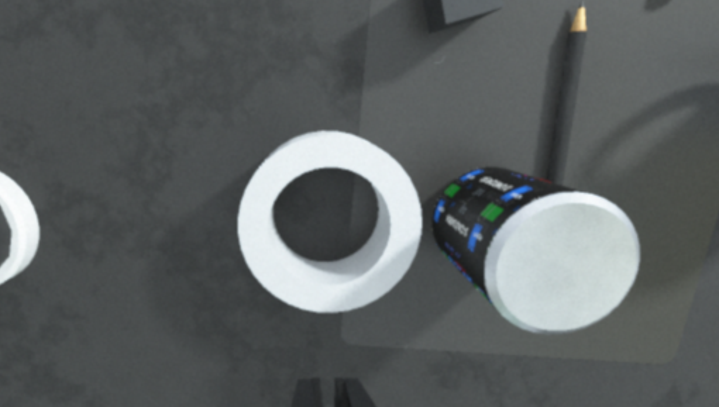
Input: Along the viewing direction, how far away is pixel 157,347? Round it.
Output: 35 centimeters
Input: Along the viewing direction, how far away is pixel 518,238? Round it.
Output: 25 centimeters
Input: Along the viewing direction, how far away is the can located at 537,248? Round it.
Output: 25 centimeters
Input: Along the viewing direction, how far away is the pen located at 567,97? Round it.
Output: 34 centimeters
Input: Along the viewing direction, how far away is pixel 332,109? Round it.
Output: 33 centimeters
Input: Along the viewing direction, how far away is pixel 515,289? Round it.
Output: 25 centimeters
